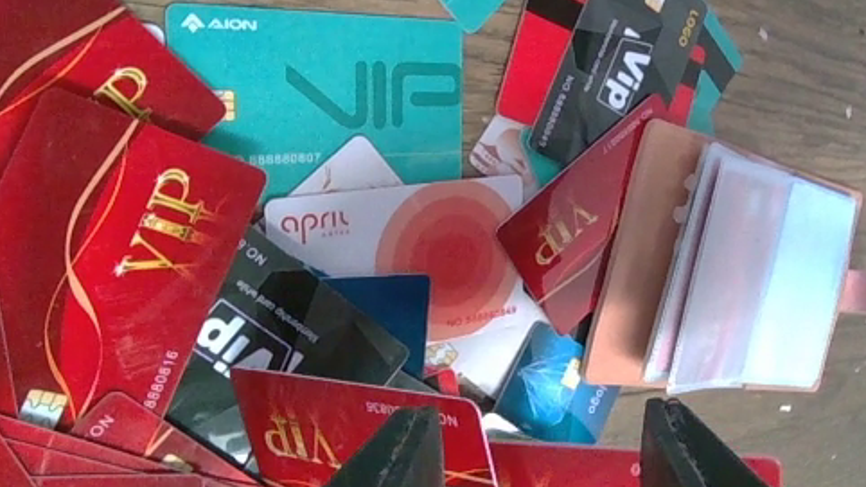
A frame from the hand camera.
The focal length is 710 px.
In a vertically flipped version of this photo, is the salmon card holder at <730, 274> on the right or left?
right
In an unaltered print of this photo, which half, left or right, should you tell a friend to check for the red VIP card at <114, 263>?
left
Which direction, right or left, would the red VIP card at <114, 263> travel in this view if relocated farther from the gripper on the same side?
left
